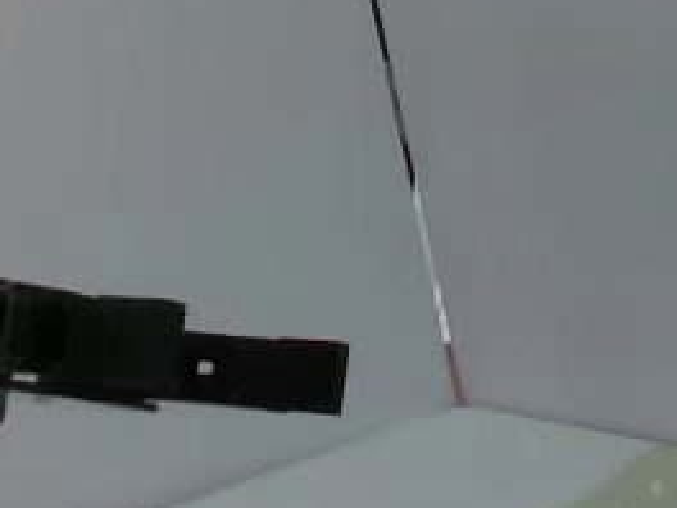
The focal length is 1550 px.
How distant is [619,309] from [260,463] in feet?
0.842

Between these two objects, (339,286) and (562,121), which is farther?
(339,286)

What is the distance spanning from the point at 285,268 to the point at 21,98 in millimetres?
187

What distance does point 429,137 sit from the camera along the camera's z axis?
956mm

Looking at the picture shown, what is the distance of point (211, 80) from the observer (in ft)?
3.051

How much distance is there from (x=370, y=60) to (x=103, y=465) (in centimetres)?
29.1

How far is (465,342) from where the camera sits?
3.235 feet

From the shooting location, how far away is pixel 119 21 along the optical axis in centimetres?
90.5

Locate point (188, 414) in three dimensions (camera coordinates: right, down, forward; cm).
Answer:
(-8.8, 9.5, 94.0)

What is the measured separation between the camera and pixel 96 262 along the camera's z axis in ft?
2.988

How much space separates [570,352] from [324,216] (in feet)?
0.598

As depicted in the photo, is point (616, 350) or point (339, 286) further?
point (339, 286)

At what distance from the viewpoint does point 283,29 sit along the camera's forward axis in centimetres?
94.6

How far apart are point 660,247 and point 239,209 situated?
275 millimetres

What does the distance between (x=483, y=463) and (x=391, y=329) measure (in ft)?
0.478

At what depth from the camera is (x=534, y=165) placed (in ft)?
2.833

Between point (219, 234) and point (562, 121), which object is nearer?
point (562, 121)

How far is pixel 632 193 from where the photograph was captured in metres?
0.792

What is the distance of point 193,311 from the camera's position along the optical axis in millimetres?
936

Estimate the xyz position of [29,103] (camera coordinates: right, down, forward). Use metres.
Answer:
(-0.172, -0.084, 0.889)

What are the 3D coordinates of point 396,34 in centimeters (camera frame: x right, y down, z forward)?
(3.5, -13.6, 95.9)
